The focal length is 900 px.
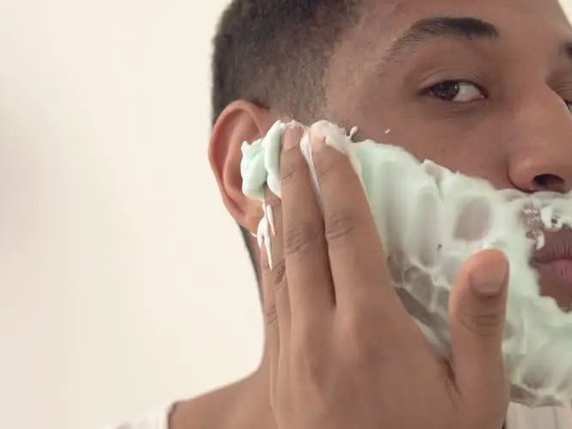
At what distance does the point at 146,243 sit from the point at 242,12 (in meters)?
0.52

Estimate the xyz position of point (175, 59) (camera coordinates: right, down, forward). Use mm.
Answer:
(-154, -216, 1262)

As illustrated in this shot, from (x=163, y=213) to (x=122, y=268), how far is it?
107 millimetres

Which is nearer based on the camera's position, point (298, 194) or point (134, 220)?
point (298, 194)

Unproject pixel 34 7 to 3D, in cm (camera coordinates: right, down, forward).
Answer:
(-38, -31, 137)

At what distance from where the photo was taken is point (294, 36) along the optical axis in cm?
73

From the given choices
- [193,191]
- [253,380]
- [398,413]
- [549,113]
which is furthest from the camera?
[193,191]

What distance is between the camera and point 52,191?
4.41 feet

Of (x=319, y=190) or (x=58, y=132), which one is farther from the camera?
(x=58, y=132)

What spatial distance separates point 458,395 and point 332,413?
0.23 feet

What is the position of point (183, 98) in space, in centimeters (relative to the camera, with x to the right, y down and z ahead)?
(-14, -16, 125)

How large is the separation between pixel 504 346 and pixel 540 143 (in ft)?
0.44

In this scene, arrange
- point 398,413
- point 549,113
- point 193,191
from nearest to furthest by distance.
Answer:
point 398,413, point 549,113, point 193,191

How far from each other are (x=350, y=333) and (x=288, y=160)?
119mm

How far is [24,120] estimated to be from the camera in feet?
4.50

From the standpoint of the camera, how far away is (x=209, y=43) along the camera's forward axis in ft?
4.07

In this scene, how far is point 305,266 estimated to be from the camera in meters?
0.53

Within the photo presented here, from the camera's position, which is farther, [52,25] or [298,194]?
[52,25]

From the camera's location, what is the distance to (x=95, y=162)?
131cm

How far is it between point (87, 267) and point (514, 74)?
851 mm

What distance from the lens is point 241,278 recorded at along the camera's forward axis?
1206 millimetres

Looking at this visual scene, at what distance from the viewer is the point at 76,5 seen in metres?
1.33

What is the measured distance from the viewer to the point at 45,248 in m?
1.35
